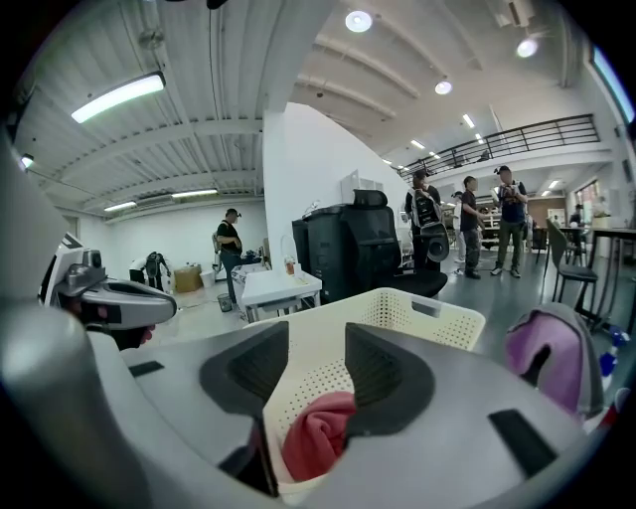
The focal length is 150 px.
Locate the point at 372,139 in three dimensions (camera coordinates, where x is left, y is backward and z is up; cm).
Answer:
(-251.8, -593.2, 535.4)

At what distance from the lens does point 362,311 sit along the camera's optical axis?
13.77 inches

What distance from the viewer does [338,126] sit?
2.721 metres

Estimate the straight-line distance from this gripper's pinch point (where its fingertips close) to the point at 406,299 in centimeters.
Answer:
30.6

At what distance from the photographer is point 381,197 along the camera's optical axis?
1.221m

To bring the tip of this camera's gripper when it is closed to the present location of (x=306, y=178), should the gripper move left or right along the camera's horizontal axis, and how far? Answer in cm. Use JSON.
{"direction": "left", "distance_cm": 21.1}

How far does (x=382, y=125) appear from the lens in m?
5.273

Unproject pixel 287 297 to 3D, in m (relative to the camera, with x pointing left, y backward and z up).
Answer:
(0.193, -0.884, -0.280)

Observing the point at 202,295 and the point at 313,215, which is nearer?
the point at 313,215

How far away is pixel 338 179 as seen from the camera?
8.992 feet

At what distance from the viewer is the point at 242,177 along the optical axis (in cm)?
320.7

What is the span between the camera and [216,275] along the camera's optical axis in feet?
13.420

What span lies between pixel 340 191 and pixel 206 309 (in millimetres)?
3363

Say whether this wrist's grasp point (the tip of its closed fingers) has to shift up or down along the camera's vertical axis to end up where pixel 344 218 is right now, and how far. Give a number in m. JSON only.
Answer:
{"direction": "up", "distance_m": 0.323}

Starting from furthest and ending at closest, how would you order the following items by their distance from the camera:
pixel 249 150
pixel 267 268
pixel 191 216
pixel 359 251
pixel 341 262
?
pixel 191 216 > pixel 249 150 > pixel 267 268 > pixel 341 262 > pixel 359 251

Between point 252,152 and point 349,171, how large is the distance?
2007mm

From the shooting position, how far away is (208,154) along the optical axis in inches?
85.18

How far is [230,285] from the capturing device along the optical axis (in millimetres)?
2567

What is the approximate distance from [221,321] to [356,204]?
2.356 m

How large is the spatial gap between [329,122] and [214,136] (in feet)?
7.502

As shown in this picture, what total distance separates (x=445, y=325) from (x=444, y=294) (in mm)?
1841

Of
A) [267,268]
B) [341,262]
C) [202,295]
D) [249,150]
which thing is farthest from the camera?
[202,295]

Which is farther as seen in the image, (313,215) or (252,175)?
(252,175)

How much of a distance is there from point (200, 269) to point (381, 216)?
495.6 centimetres

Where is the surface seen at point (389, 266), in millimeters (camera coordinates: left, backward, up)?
(-595, -1205, -127)

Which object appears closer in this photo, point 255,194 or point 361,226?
point 361,226

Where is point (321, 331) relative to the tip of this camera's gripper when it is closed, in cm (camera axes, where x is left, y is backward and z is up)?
(-1.2, -20.0, -12.2)
